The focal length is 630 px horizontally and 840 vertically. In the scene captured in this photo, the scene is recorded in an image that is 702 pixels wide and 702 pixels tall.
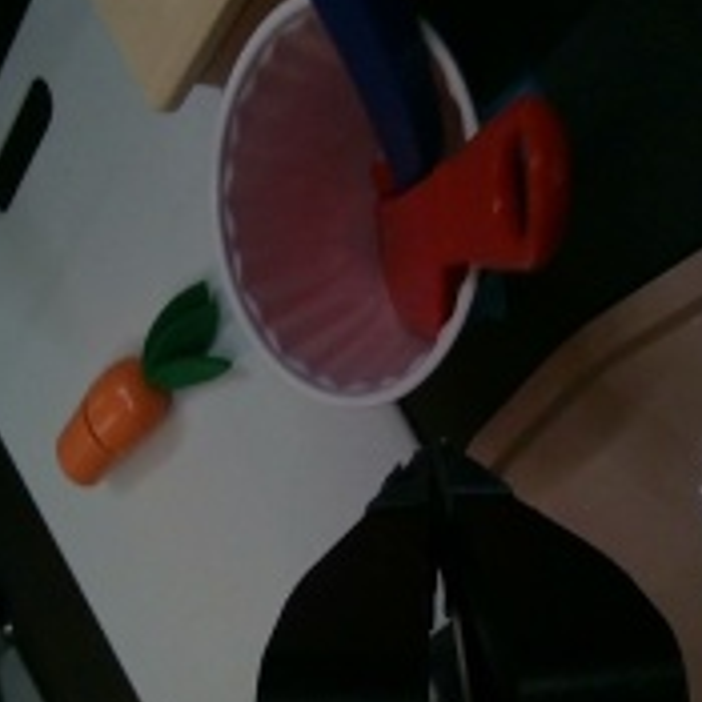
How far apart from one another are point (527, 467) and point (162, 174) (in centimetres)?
22.4

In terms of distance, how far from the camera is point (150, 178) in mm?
357

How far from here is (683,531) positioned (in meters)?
0.237

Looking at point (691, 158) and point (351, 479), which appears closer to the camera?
point (691, 158)

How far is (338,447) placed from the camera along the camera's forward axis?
12.37 inches

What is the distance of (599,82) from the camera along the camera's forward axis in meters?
0.239

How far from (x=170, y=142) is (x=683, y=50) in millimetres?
247

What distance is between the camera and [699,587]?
9.29 inches

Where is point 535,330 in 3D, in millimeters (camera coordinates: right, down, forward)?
(79, -6, 265)

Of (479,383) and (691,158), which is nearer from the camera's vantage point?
(691,158)

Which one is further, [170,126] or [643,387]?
[170,126]

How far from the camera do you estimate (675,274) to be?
22.9 centimetres

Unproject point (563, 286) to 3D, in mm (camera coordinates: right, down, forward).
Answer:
(88, -20, 256)

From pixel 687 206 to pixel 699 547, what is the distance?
100 millimetres

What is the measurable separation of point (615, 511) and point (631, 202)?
0.308ft

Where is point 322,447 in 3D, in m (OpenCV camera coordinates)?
(-0.014, 0.037, 0.319)

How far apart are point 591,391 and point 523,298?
0.041 m

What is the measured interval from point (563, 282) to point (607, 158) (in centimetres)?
4.0

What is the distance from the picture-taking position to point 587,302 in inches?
9.91

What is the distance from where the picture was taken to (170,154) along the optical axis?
346mm

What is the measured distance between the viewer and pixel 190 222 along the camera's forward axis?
347 mm
